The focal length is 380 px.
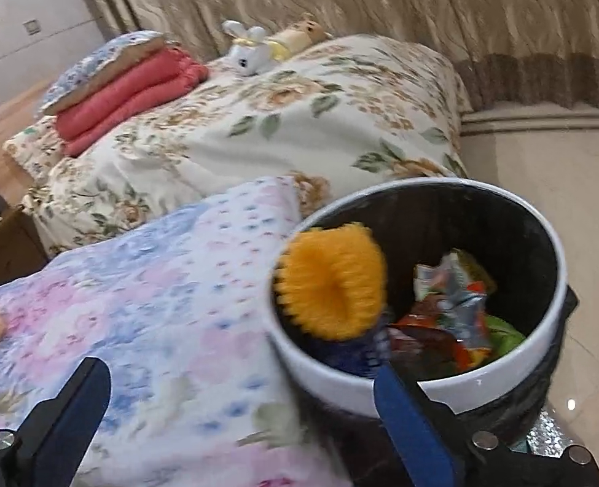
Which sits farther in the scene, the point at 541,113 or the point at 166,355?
the point at 541,113

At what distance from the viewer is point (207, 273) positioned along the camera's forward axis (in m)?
0.356

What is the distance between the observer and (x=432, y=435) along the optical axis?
79 millimetres

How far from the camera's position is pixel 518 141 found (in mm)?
1301

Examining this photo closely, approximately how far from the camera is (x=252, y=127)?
79.0 cm

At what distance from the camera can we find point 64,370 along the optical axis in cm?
30.2

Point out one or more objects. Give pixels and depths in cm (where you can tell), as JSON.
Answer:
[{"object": "orange foam fruit net", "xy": [333, 290]}, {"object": "trash bin", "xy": [469, 392], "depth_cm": 15.4}]

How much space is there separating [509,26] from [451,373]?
1.722 meters

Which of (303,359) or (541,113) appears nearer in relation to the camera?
(303,359)

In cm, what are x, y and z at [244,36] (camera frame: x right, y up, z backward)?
(-15.2, 65.9, -106.7)

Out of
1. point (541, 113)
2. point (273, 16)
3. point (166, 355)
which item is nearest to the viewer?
point (166, 355)

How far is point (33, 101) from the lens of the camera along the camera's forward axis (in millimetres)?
1432

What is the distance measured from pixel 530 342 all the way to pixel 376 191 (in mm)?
191

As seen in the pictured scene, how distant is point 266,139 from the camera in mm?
784

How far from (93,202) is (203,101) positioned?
1.625ft

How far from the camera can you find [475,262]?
0.293m

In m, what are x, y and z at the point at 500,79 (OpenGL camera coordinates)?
(0.961, 0.755, -1.468)

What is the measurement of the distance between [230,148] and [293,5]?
1203mm
